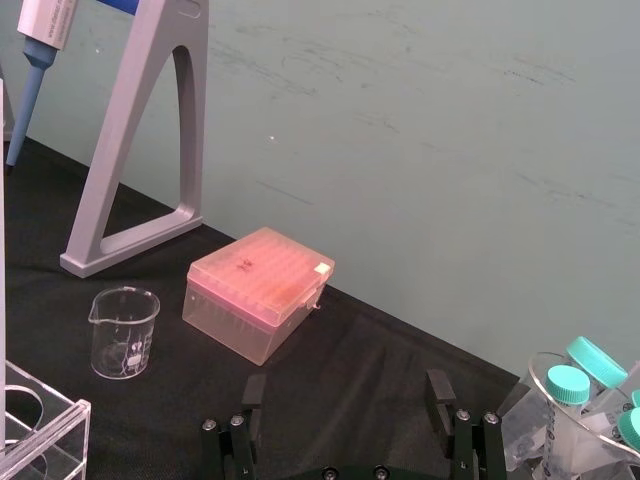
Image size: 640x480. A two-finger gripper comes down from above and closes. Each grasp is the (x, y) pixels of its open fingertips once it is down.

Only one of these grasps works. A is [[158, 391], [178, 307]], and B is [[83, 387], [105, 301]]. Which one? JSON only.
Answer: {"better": "B", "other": "slips"}

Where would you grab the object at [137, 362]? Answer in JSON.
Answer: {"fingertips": [[69, 337], [171, 338]]}

